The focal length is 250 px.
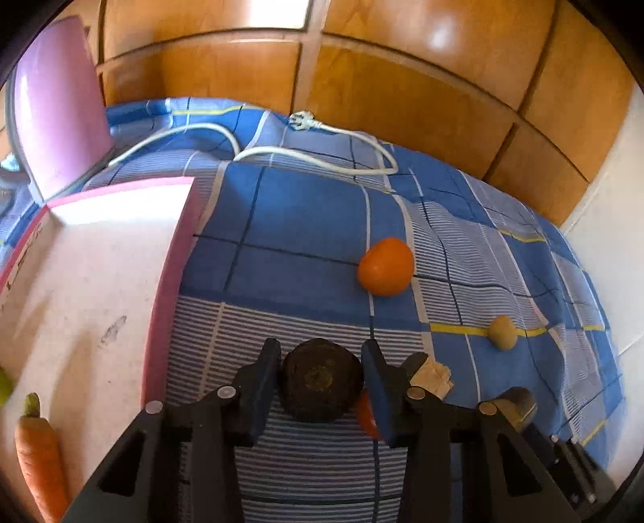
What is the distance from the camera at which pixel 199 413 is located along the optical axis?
62 mm

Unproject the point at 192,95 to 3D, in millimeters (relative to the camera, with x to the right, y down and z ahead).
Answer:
(-201, -294, 270)

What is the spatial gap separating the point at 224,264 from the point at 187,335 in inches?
2.15

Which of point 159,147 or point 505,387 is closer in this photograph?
point 505,387

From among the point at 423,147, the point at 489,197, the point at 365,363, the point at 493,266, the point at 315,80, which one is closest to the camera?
the point at 365,363

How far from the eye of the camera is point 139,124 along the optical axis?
26.4 cm

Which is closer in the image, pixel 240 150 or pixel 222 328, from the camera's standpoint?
pixel 222 328

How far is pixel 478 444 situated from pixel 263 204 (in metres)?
0.201

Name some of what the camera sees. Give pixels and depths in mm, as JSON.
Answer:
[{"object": "dark round fruit", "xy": [321, 385], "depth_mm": 102}, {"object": "pink tray", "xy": [161, 322], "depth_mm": 99}]

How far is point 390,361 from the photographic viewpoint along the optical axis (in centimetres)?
13.8

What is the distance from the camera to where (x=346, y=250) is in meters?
0.183

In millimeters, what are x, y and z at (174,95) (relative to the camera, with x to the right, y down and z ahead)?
(-236, -299, 262)

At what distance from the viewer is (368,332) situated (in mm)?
149

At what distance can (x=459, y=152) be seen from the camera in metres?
0.351

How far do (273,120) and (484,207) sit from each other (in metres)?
0.326

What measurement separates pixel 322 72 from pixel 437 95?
18.1cm

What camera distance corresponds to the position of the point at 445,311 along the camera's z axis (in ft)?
0.557

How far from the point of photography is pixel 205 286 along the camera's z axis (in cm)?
14.3
